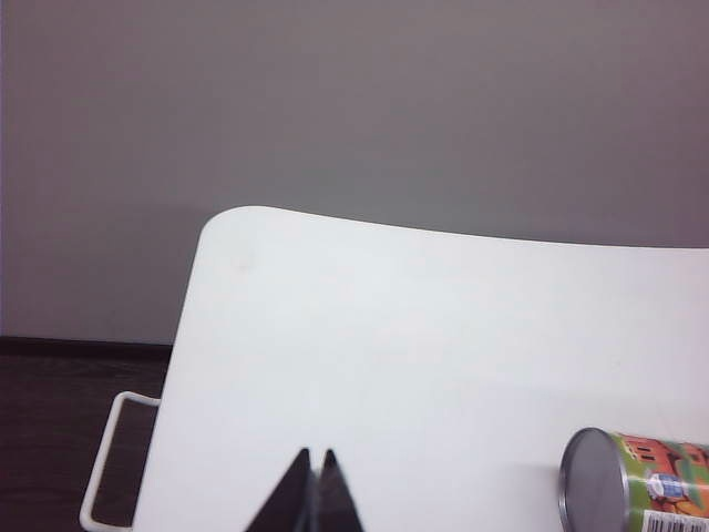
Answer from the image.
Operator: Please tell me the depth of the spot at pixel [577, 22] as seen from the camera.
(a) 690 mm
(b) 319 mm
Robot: (a) 690 mm
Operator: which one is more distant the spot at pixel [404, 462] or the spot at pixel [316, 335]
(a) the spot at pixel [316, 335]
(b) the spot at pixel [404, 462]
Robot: (a) the spot at pixel [316, 335]
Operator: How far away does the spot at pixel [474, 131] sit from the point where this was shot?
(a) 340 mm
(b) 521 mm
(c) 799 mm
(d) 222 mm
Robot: (c) 799 mm
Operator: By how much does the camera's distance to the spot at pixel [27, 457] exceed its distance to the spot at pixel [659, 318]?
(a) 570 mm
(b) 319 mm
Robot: (a) 570 mm
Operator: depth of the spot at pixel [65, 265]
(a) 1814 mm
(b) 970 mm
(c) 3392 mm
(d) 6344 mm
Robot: (b) 970 mm
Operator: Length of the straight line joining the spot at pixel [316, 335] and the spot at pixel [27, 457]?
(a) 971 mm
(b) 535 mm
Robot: (a) 971 mm
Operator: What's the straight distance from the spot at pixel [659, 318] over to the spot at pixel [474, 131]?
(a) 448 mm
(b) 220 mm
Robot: (a) 448 mm
